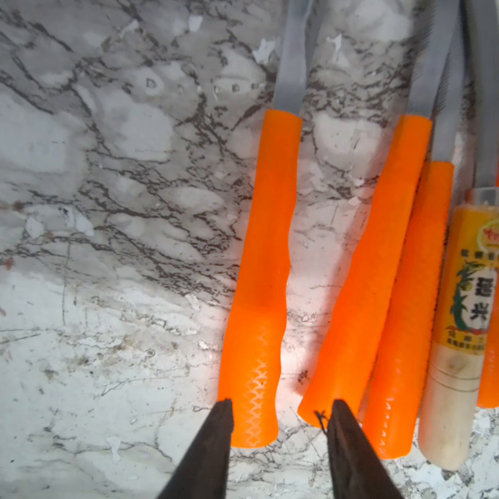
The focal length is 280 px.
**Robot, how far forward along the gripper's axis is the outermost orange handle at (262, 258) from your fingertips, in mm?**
41 mm

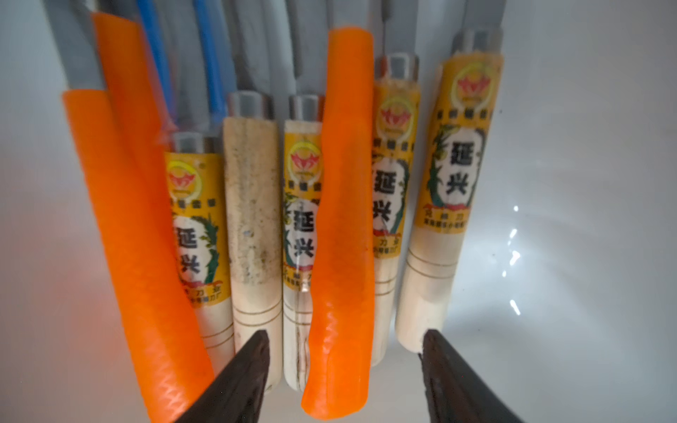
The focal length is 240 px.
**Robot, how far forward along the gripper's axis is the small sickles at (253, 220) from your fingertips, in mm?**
21 mm

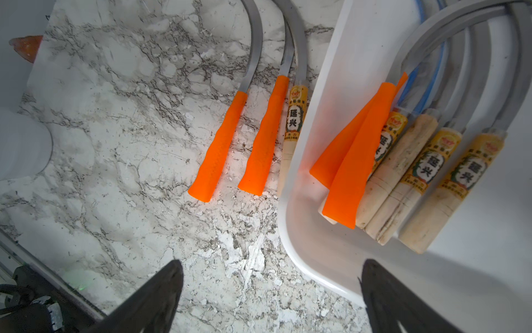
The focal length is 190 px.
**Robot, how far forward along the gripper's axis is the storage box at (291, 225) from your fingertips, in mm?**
65 mm

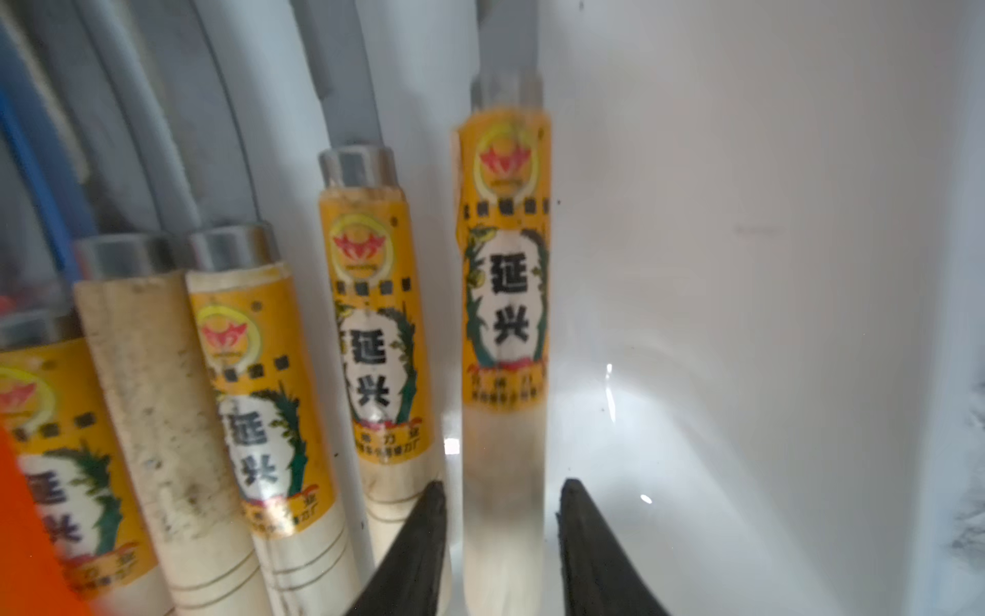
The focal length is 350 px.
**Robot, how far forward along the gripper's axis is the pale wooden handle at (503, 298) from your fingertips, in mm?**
11 mm

